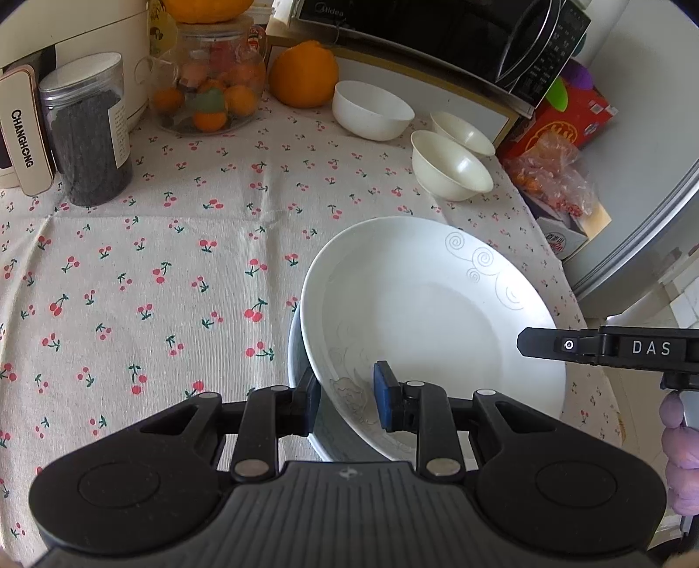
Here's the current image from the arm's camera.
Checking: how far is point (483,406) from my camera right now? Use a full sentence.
The distance between the lens and point (483,406) is 85 millimetres.
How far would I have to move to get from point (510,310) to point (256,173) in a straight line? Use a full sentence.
The real-world distance between point (510,310) and point (256,173) is approximately 247 millimetres.
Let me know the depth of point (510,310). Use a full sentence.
Relative to the camera, point (510,310) sits at a depth of 208 millimetres.
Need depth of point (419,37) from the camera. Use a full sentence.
Along the camera's viewing axis, point (419,37) is 345 millimetres out.
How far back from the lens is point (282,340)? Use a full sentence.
Point (282,340) sits 206 millimetres from the camera.
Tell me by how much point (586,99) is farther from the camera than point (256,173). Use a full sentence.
Taking point (256,173) as the reference, point (586,99) is farther away by 201 millimetres.
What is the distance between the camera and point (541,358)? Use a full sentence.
Point (541,358) is at a depth of 182 millimetres.
